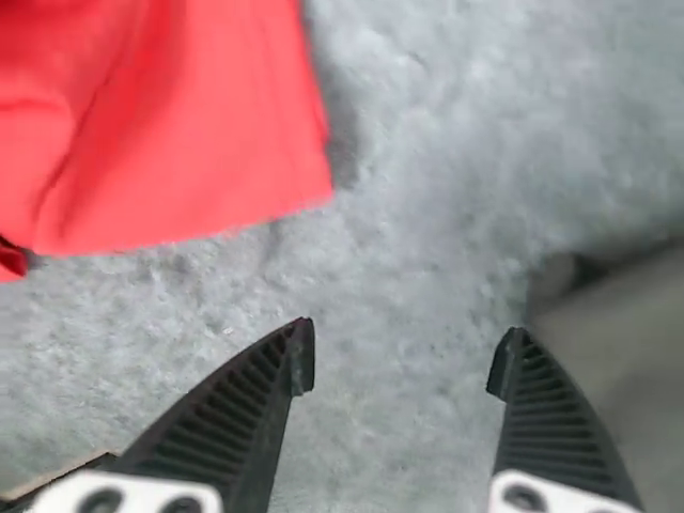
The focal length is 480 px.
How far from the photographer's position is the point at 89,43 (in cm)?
15.5

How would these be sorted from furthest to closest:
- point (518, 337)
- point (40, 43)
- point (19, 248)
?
1. point (19, 248)
2. point (40, 43)
3. point (518, 337)

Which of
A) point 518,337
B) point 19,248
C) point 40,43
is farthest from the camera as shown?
point 19,248

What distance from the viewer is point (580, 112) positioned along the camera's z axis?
176 mm

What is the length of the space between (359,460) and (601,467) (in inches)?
6.16

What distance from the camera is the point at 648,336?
19.6cm

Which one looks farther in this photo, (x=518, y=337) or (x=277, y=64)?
(x=277, y=64)

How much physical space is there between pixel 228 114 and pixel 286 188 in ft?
0.106

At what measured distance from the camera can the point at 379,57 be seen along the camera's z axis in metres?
0.166

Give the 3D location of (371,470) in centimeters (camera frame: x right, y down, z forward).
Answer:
(0.9, 9.9, 22.3)

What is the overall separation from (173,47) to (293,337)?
0.108 metres

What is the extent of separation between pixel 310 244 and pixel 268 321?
0.037 meters

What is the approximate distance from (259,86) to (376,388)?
13.0cm

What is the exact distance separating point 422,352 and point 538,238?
0.066m

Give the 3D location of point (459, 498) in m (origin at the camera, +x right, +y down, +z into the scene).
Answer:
(0.051, 0.115, 0.230)

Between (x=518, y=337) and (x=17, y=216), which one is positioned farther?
(x=17, y=216)

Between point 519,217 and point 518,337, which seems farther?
point 519,217

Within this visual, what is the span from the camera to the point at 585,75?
172mm

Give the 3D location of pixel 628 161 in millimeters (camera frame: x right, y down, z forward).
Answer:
(105, -36, 182)

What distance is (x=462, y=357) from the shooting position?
205 millimetres

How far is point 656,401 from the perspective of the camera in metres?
0.205

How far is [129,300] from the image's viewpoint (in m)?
0.191

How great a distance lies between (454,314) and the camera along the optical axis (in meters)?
0.199
